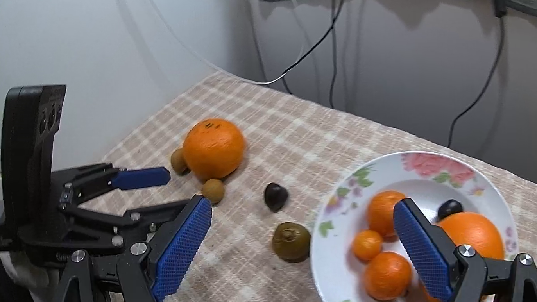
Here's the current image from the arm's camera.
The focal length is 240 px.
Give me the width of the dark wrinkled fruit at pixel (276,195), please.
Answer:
To grasp the dark wrinkled fruit at pixel (276,195), the gripper must open about 2.3 centimeters.
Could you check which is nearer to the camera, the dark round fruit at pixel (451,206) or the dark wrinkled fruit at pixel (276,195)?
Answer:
Comparing the dark round fruit at pixel (451,206) with the dark wrinkled fruit at pixel (276,195), the nearer to the camera is the dark round fruit.
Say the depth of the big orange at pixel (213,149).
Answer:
The big orange at pixel (213,149) is at a depth of 23.9 centimeters.
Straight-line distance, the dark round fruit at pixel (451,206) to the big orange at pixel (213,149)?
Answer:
A straight line from the dark round fruit at pixel (451,206) to the big orange at pixel (213,149) would be 23.8 centimeters long.
